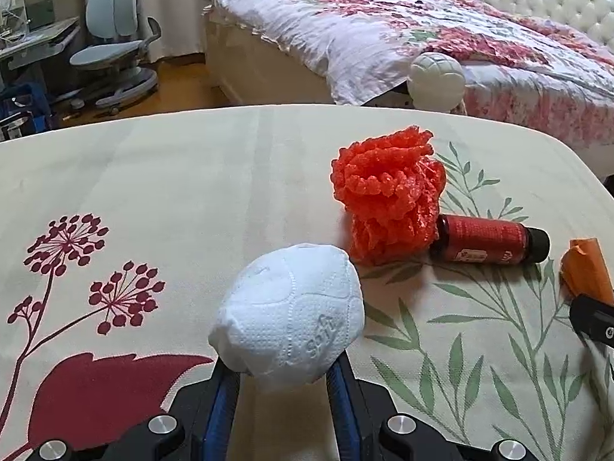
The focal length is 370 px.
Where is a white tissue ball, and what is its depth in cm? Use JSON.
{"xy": [291, 311], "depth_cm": 9.6}
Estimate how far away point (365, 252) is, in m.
0.164
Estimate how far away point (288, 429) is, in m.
0.123
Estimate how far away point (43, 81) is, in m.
1.949
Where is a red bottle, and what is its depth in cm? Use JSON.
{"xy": [467, 238], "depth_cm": 16.3}
